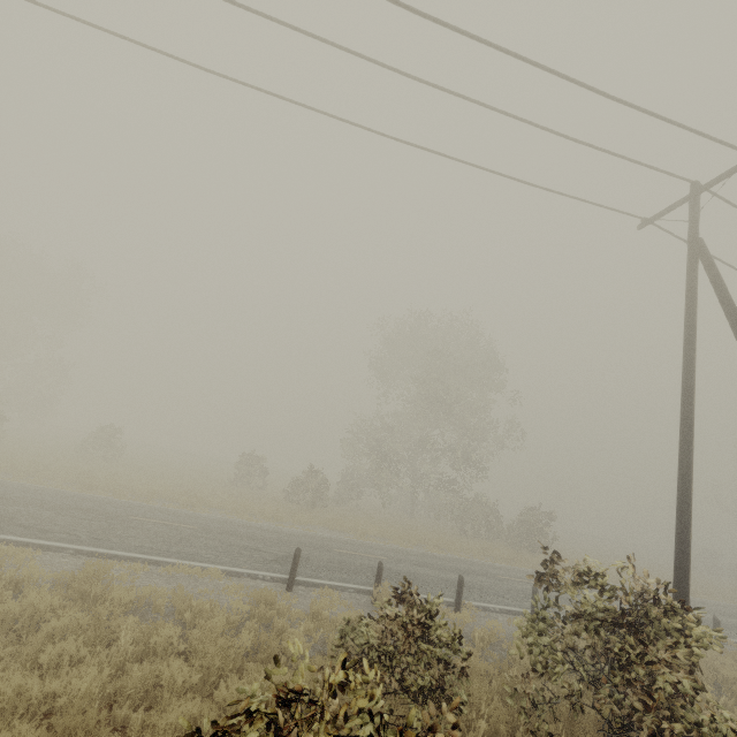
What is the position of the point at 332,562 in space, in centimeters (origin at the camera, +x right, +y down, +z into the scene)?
(-125, 670, 1272)

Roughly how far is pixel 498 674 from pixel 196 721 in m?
6.33

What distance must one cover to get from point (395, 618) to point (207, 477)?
97.5 ft

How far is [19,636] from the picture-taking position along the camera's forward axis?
5.89 meters

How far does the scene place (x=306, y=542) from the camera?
14688 millimetres

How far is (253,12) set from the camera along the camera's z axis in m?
6.73

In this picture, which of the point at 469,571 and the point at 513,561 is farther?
the point at 513,561

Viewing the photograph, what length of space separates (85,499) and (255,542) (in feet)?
23.5

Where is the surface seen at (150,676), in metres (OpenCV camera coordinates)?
(-3.07, 4.34, 5.19)

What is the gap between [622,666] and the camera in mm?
4828

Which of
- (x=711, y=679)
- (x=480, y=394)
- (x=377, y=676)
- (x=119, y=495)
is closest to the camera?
(x=377, y=676)

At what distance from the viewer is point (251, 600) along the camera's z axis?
8.80m

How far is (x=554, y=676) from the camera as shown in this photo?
5043mm

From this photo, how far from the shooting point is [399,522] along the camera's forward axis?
91.8ft

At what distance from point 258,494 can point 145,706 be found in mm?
22657

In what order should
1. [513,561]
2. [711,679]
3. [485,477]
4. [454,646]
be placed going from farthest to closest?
[485,477]
[513,561]
[711,679]
[454,646]

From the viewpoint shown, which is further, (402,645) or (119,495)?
(119,495)

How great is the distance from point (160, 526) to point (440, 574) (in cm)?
1034

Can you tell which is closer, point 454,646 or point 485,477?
point 454,646

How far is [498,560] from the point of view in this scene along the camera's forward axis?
71.8 feet

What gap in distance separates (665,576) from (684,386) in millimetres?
29166

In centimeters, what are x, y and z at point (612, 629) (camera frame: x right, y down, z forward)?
(365, 390, 552)
